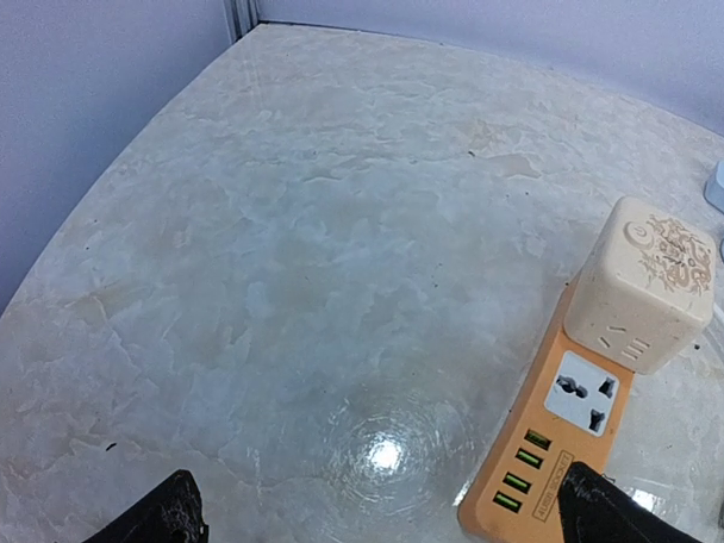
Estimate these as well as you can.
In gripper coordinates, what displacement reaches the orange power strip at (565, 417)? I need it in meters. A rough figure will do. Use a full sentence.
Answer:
The fingertips will meet the orange power strip at (565, 417) after a gripper-frame move of 0.09 meters to the right, 0.04 meters down and 0.07 meters forward.
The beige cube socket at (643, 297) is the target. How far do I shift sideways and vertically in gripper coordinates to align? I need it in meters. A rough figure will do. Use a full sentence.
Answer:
The in-plane displacement from the gripper axis to the beige cube socket at (643, 297) amounts to 0.11 meters to the right and 0.02 meters up.
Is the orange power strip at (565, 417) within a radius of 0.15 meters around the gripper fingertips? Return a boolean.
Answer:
true
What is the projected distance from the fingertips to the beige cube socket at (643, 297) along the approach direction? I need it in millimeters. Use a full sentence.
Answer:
The fingertips would come level with the beige cube socket at (643, 297) after a forward move of 64 millimeters.
